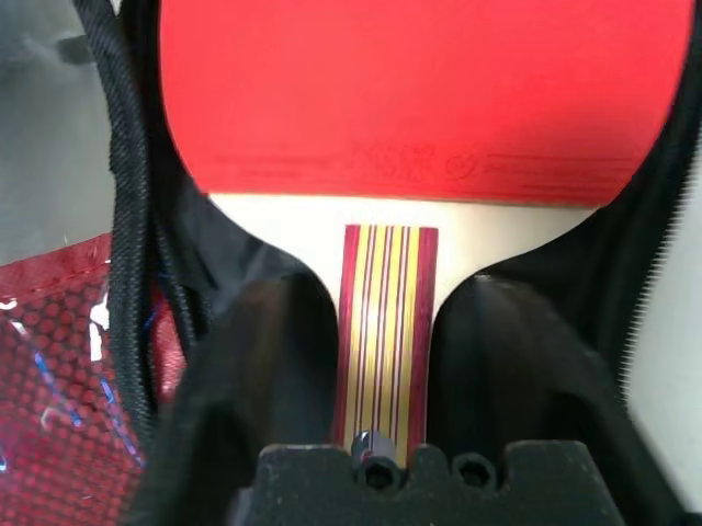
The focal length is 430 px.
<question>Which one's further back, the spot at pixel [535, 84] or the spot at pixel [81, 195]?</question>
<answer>The spot at pixel [81, 195] sits farther back.</answer>
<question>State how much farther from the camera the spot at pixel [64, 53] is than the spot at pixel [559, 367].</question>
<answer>By about 6.8 cm.</answer>
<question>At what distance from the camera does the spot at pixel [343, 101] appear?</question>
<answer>11.5 cm or so.</answer>
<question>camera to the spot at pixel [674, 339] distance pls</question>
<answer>Estimated at 11.6 cm.</answer>
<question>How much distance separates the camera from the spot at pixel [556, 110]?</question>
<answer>Looks like 10.8 cm.</answer>
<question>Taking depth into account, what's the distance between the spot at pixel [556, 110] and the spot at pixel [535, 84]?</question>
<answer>approx 0.8 cm</answer>
